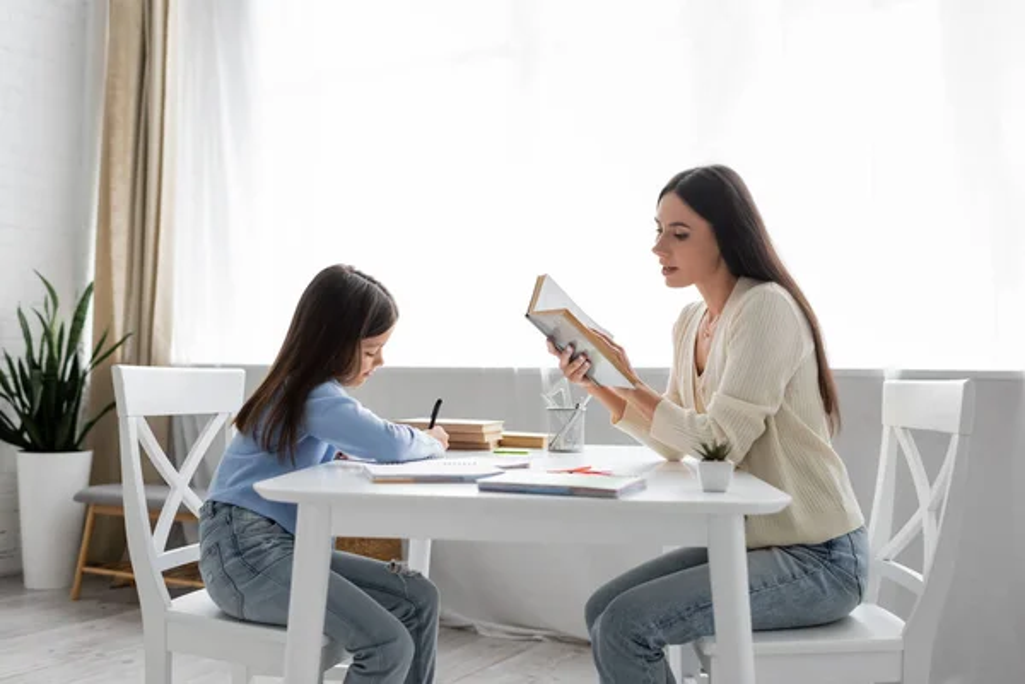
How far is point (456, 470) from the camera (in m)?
1.400
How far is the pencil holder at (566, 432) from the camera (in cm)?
189.7
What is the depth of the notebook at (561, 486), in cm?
125.3
